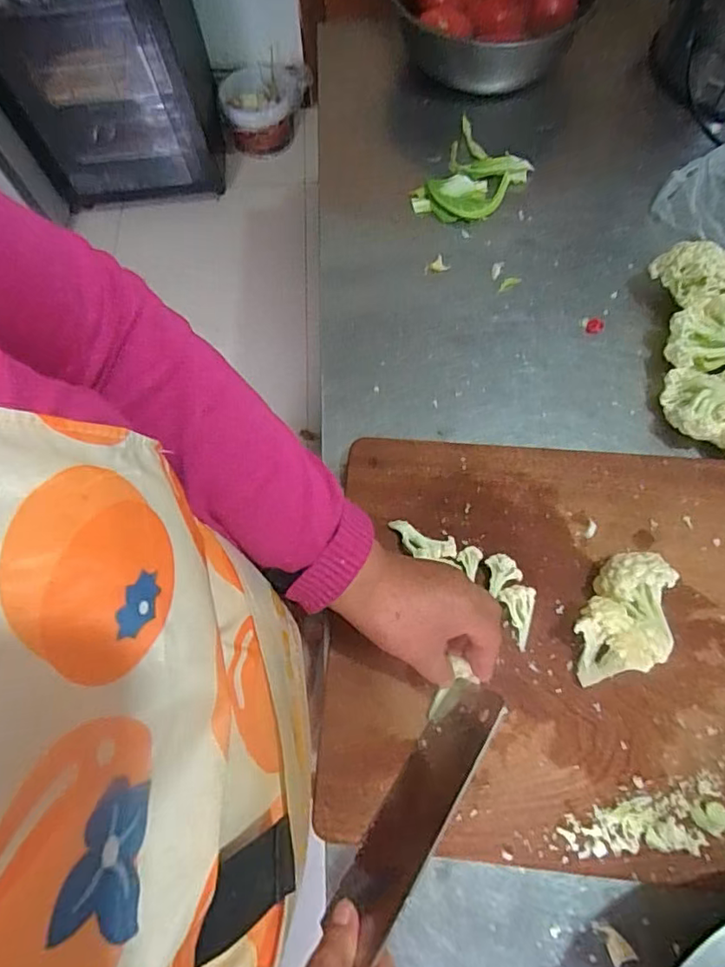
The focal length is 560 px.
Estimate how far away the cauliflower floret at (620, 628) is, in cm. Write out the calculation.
Edges: (623, 552), (623, 673)
Physical size ≈ 9.5 cm
Apparent size = 673 - 552 = 121 px
Distance = focal length × physical size / apparent size = 560 × 9.5 / 121 = 44.0 cm
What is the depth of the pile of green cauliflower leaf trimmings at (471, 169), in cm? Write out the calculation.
Edges: (470, 124), (413, 211)
Physical size ≈ 13.1 cm
Apparent size = √((470 - 413)² + (211 - 124)²) = 104 px
Distance = focal length × physical size / apparent size = 560 × 13.1 / 104 = 70.5 cm
